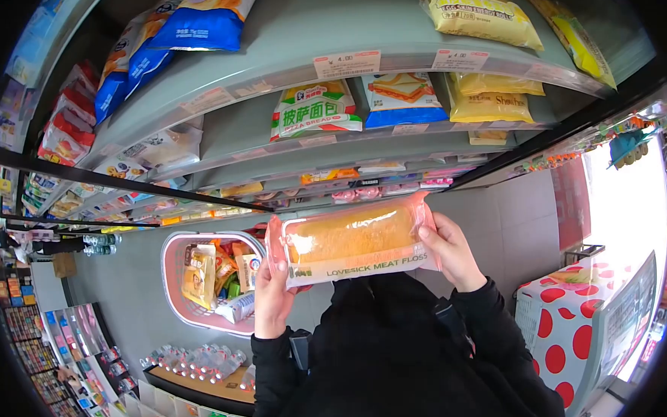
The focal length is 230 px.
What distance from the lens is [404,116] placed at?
311 mm

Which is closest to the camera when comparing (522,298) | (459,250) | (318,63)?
(318,63)

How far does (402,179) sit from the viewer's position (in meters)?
0.900

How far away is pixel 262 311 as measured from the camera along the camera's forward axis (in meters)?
0.312

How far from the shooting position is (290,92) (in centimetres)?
33.7

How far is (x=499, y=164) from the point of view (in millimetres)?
636

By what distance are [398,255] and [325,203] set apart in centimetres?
87.1

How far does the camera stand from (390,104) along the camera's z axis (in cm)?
29.8

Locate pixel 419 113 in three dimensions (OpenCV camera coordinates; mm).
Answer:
(128, -140, 307)

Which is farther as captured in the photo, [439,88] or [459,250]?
[439,88]

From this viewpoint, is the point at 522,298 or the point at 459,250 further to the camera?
the point at 522,298

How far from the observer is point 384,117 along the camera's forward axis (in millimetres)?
312

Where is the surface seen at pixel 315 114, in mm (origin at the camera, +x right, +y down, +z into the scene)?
(-27, -138, 319)

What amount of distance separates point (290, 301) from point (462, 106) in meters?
0.411

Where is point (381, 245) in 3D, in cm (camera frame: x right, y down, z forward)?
(6.3, 4.8, 29.5)

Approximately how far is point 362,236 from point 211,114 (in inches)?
13.86

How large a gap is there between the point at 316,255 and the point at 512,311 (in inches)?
63.44

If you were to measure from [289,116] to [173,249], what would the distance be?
0.653 meters

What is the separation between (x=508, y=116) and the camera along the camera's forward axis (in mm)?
285

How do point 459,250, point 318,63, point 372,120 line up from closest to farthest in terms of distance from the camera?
point 318,63 → point 459,250 → point 372,120

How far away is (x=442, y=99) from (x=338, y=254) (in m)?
0.304

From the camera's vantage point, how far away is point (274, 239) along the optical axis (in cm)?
33.5
